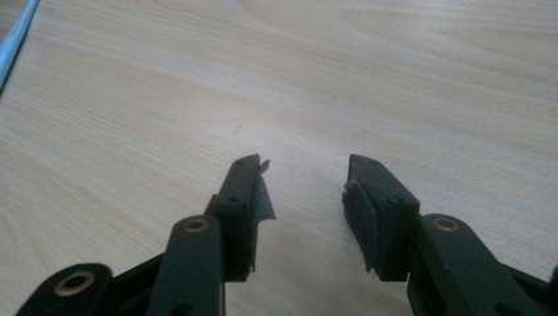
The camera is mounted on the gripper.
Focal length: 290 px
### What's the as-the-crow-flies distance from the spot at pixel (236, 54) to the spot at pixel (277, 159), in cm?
about 7.4cm

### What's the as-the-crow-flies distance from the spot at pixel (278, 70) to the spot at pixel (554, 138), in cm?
about 12.4cm

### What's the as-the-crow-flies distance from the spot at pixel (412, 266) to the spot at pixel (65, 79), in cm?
about 24.4cm

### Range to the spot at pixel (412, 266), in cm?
about 7.1cm

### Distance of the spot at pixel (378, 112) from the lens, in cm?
about 13.4cm

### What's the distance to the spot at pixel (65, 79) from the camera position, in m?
about 0.204m

